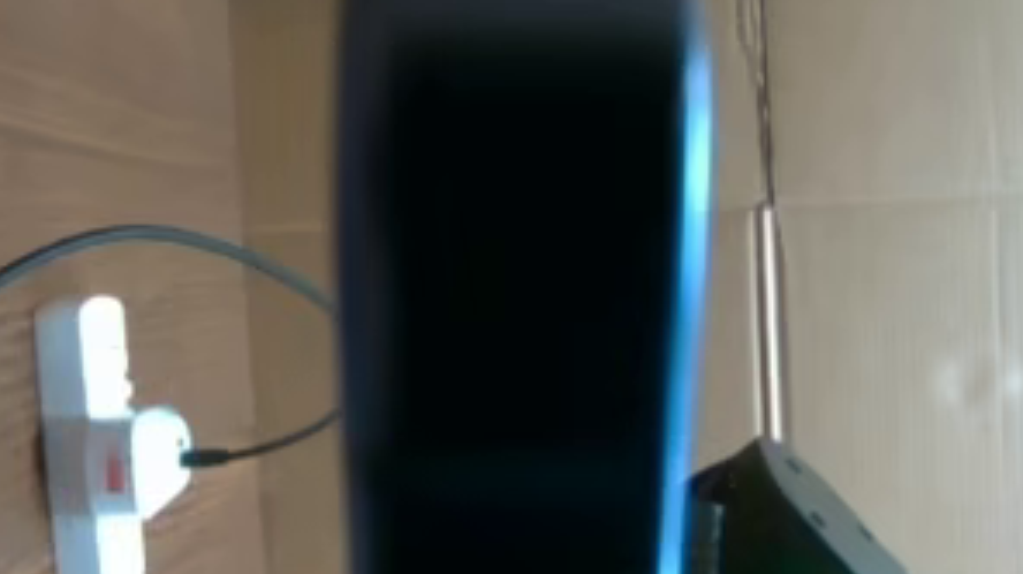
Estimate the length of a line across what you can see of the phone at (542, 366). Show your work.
Real size ≈ 1.6 cm
Opposite edges: (343, 366), (689, 366)
Apparent size = 689 - 343 = 346 px
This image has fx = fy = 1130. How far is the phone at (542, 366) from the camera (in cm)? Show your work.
Depth = focal length · real size / apparent size = 1130 · 1.6 / 346 = 5.2 cm
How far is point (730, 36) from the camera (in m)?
0.93
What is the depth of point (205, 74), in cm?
85.3
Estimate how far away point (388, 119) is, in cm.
4.6
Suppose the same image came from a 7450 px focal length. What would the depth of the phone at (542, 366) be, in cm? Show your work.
Depth = focal length · real size / apparent size = 7450 · 1.6 / 346 = 34.5 cm
